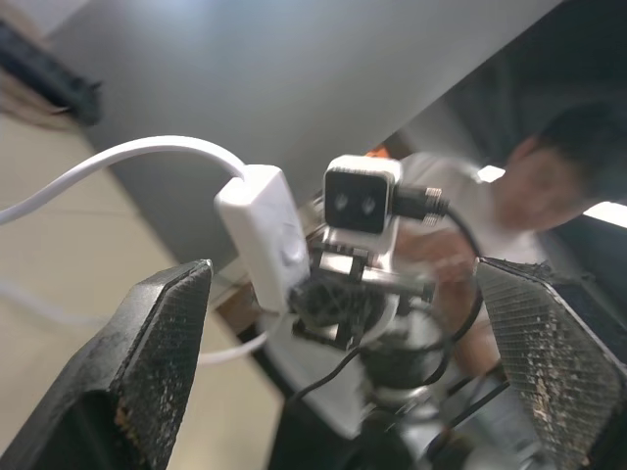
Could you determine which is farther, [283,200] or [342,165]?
[342,165]

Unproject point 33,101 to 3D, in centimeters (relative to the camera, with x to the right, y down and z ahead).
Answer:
(-42.3, -20.5, 57.3)

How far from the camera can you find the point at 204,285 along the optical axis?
3.86 inches

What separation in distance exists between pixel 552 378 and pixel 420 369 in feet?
0.815

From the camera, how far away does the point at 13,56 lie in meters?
0.560

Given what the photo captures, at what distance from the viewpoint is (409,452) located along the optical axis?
31.1 centimetres

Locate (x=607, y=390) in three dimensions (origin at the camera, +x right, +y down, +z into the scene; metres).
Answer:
(0.046, 0.024, 0.059)

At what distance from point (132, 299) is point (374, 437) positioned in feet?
0.998

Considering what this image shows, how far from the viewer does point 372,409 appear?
1.088ft

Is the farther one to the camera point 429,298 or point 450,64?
point 450,64

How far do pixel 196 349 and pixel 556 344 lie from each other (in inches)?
2.98

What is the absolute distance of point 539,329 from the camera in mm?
74

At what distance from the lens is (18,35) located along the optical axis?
607mm

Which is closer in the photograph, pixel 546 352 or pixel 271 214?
pixel 546 352

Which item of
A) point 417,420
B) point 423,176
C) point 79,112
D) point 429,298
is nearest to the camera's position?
point 429,298

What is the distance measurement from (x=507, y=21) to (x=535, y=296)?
39.33 inches

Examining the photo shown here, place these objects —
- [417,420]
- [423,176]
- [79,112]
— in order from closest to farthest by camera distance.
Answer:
[417,420] → [79,112] → [423,176]

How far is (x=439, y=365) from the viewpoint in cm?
30.3

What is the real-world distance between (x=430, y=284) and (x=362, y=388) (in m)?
0.165

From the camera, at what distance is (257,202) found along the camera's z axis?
12.6 cm

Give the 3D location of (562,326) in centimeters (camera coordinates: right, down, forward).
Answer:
(4.5, 1.6, 6.8)

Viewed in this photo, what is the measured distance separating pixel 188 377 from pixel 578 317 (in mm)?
76

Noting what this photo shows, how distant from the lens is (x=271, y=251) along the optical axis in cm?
13.5
